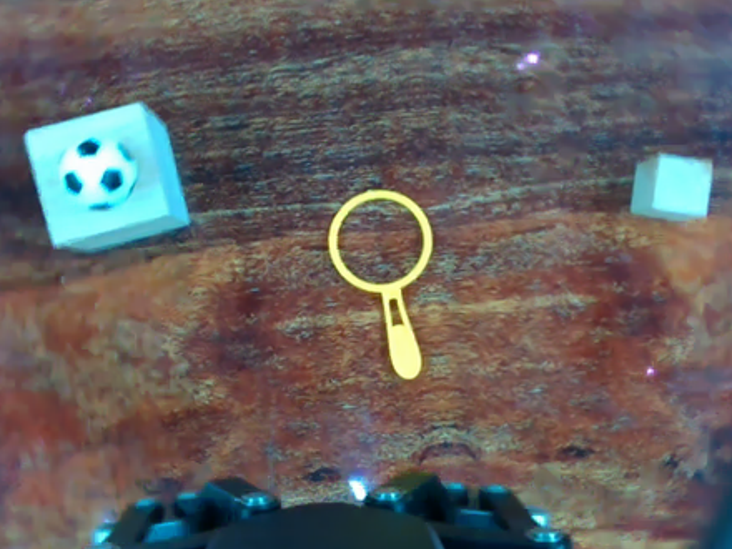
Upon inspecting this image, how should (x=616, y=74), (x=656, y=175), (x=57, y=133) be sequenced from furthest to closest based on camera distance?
(x=616, y=74) → (x=656, y=175) → (x=57, y=133)

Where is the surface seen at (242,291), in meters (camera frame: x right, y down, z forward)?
(-0.073, 0.010, 0.438)

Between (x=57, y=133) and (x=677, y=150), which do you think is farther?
(x=677, y=150)

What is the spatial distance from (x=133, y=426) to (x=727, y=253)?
361 mm

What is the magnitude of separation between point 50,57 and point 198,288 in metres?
0.160

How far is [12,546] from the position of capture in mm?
428

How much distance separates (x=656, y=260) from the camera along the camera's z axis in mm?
448

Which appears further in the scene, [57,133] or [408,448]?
[408,448]

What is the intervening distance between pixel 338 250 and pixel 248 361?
8.4cm

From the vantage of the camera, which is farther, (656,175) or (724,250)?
(724,250)

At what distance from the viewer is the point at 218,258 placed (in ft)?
1.437

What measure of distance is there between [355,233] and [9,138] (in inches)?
8.26

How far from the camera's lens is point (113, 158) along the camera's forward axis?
0.373m

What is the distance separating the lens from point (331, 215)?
441mm

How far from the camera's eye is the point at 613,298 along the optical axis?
44.7 centimetres

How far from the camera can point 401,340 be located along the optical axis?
17.35 inches

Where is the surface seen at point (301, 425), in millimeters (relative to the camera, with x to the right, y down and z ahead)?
(-38, 88, 437)

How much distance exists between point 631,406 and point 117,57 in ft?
1.189

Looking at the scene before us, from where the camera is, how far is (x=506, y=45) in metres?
0.447

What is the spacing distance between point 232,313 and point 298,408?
6.8 cm

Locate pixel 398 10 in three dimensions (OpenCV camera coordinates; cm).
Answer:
(1.9, -15.4, 44.5)

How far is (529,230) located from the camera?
17.53 inches

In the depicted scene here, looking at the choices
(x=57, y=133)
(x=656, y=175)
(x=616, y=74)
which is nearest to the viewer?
(x=57, y=133)
